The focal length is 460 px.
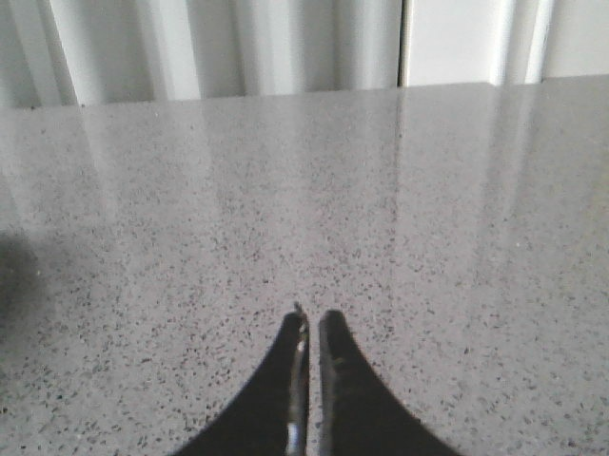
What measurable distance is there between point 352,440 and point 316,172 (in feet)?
1.13

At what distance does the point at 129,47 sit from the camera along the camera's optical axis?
623mm

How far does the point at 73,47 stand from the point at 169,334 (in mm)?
523

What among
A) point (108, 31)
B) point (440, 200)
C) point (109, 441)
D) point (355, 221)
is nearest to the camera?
point (109, 441)

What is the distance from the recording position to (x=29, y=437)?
17.9cm

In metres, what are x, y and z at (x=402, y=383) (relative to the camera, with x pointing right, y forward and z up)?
(0.039, 0.195, -0.069)

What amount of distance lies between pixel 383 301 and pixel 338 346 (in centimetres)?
15.4

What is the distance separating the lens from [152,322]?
0.774ft

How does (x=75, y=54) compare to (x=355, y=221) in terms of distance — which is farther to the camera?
(x=75, y=54)

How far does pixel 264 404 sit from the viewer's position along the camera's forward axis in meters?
0.07

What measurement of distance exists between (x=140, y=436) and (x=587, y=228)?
0.926 ft

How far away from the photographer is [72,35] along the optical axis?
596 millimetres

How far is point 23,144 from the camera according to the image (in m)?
0.49

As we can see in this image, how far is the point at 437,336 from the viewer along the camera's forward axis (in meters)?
0.22

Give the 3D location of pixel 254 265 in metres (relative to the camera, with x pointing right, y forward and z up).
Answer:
(-0.032, 0.278, -0.028)

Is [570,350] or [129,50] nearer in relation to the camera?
[570,350]

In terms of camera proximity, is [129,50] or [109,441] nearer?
[109,441]

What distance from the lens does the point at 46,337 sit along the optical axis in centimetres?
22.9

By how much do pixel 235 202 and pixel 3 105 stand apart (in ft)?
1.54

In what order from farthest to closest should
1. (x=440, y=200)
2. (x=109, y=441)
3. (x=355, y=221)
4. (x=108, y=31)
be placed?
(x=108, y=31)
(x=440, y=200)
(x=355, y=221)
(x=109, y=441)

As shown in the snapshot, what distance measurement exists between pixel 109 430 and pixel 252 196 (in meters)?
0.21

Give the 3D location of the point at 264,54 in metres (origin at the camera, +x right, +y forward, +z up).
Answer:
(-0.060, 0.639, 0.224)

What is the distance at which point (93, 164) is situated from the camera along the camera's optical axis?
17.14 inches
